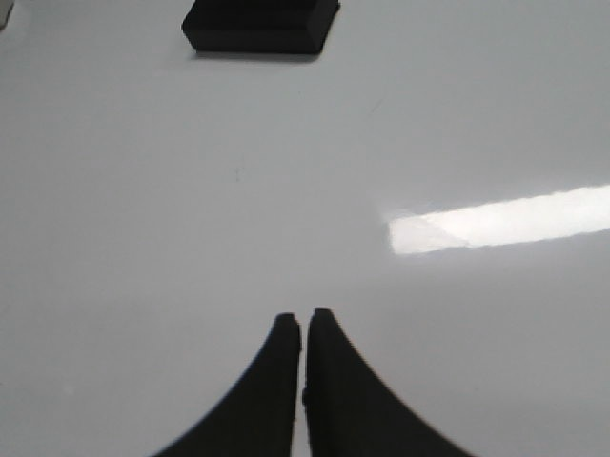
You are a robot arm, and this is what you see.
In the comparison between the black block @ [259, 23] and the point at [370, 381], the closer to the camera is the point at [370, 381].
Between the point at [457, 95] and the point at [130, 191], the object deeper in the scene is the point at [130, 191].
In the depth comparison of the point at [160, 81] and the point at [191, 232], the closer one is the point at [191, 232].
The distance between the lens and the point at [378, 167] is 315mm.
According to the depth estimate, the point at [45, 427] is 303mm from the camera.
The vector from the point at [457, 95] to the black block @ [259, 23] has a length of 178mm.
